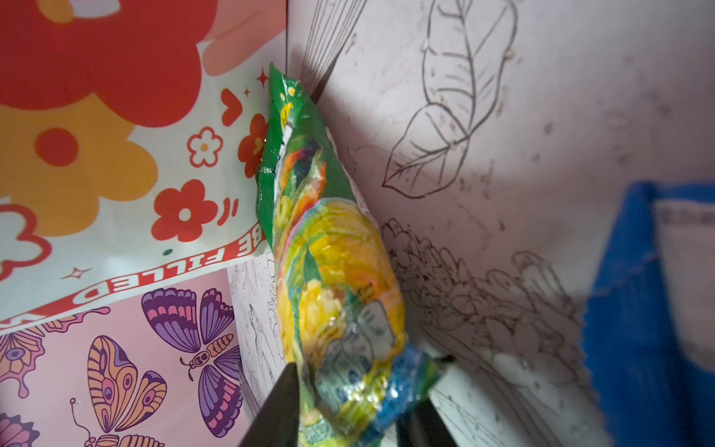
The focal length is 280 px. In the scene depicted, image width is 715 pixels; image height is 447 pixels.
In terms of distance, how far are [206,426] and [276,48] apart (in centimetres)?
70.6

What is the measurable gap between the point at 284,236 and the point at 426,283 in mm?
55

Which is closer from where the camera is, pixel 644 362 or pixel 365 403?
pixel 644 362

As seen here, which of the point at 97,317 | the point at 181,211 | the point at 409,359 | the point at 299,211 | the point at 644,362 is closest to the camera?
the point at 644,362

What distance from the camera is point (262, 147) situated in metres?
0.160

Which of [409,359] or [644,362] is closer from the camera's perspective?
[644,362]

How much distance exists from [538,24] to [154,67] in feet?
0.404

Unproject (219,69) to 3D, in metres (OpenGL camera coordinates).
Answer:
(-0.062, 0.064, -0.122)

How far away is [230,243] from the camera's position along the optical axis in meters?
0.177

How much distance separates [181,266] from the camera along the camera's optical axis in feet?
0.514

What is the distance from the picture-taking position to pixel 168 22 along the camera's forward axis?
101mm

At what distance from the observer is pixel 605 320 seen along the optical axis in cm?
5.0

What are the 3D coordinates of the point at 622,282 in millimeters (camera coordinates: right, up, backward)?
(43, -9, -48)

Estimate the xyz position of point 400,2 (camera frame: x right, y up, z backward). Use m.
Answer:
(0.014, 0.069, -0.094)

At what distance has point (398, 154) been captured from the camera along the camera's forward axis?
0.106m

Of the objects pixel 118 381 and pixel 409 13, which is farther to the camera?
pixel 118 381

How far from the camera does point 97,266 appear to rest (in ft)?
0.383

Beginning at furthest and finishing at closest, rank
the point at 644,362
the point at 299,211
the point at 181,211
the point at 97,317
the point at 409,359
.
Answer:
1. the point at 97,317
2. the point at 181,211
3. the point at 299,211
4. the point at 409,359
5. the point at 644,362

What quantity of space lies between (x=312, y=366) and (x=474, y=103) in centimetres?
8.4

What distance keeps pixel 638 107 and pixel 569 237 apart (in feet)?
0.085

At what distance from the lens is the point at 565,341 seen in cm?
7.0

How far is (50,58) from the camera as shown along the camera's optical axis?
81 mm

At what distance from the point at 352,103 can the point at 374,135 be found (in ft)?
0.067
